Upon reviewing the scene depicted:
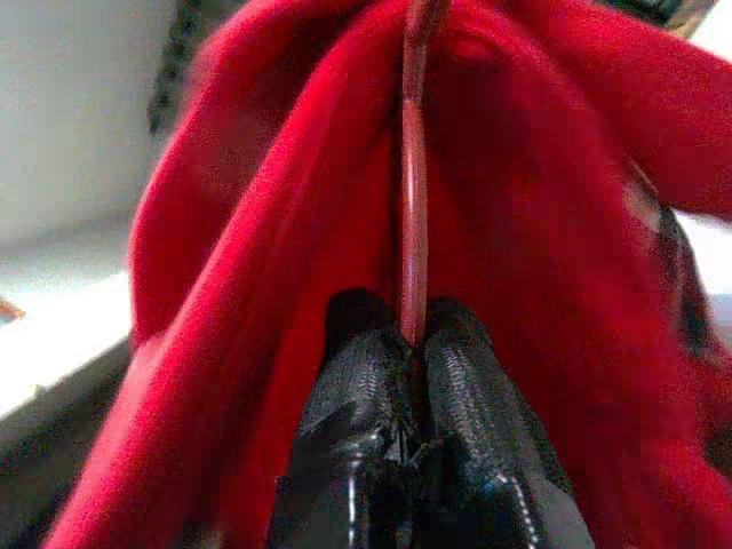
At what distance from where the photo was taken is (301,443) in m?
0.061

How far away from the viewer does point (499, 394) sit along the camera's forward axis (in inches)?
2.54

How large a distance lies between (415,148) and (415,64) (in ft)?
0.054

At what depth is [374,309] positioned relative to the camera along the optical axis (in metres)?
0.081

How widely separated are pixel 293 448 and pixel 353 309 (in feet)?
0.087

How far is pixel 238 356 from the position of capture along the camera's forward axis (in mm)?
74

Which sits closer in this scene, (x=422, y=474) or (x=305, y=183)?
(x=422, y=474)

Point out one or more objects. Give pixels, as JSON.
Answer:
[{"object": "hanger", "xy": [411, 172]}]

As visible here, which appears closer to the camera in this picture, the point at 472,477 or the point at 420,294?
the point at 472,477

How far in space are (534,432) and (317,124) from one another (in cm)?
6.0

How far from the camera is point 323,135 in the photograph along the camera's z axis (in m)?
0.083

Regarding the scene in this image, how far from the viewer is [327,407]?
0.063 meters

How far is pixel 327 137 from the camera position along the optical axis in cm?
8.4

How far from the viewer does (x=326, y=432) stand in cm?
6.0

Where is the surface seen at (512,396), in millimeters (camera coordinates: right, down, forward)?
(21, 18, 66)

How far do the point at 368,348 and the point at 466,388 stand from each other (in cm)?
1.5

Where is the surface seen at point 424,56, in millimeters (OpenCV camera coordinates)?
(12, -43, 93)

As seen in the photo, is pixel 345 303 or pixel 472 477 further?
pixel 345 303
